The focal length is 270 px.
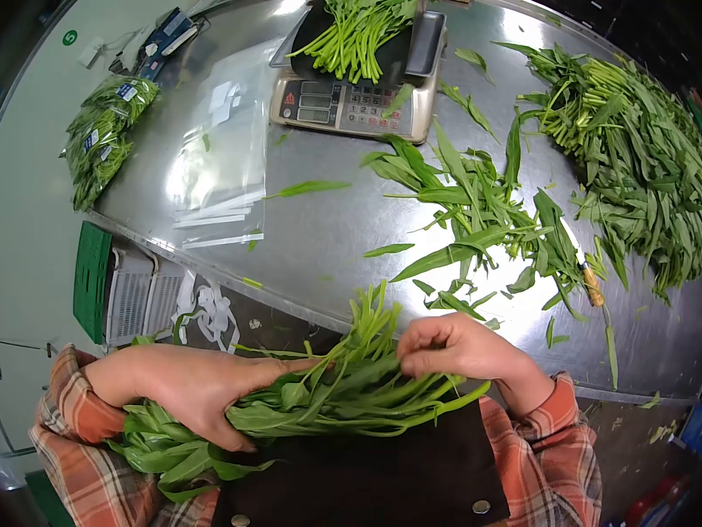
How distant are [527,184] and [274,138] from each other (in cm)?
53.9

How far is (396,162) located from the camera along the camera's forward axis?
472 millimetres

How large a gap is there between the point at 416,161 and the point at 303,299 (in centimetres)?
33.1

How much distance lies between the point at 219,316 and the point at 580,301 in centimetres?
154.7

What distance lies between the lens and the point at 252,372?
17.6cm

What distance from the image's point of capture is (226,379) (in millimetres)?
163

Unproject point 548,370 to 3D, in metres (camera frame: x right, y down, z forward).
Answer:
(0.375, 0.202, 0.380)

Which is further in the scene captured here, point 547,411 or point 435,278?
point 435,278

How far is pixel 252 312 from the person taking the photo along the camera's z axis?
1304 mm

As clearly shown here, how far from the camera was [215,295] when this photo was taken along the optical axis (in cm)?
139.2

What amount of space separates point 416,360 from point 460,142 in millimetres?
424

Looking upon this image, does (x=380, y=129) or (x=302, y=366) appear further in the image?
(x=380, y=129)

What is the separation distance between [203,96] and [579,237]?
1010 mm

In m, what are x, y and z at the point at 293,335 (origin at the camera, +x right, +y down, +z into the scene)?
(-0.271, 0.339, 1.231)

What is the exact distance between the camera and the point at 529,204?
415mm

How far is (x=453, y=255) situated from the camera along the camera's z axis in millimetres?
438

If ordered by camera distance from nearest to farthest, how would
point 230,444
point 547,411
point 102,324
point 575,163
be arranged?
point 230,444
point 547,411
point 575,163
point 102,324

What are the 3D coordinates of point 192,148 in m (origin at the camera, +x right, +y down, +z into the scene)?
(-0.418, -0.304, 0.579)

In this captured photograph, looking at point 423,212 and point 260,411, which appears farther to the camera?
point 423,212

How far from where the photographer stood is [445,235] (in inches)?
17.46

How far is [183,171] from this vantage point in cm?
58.3

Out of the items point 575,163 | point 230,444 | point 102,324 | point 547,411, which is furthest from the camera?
point 102,324

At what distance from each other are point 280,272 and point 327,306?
0.115 meters
